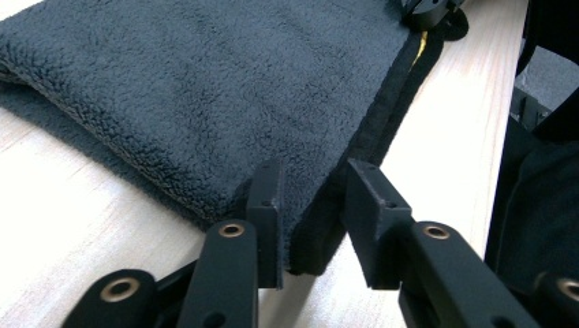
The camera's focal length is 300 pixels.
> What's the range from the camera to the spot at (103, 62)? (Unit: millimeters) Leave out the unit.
104
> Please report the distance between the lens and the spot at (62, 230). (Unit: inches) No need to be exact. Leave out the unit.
4
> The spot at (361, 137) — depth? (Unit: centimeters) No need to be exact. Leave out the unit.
13
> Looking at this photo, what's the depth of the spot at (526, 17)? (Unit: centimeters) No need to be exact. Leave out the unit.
27
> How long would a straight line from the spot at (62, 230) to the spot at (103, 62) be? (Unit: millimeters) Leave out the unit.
61
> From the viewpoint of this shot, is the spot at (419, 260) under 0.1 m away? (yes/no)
Yes
